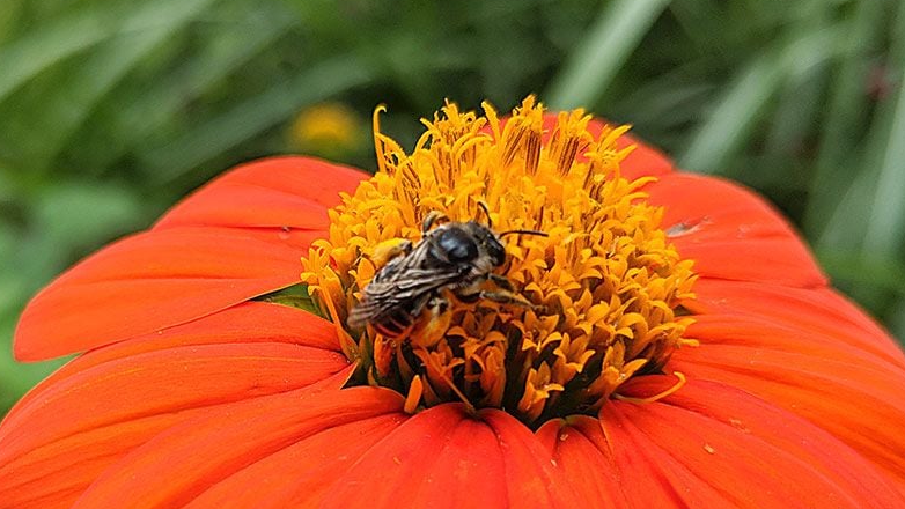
**camera to the bee distance pls
1) 6 cm
2) 11 cm**
2

**Need depth of the orange flower at x=484, y=495 from the camera.
1) 16 cm
2) 11 cm**
2

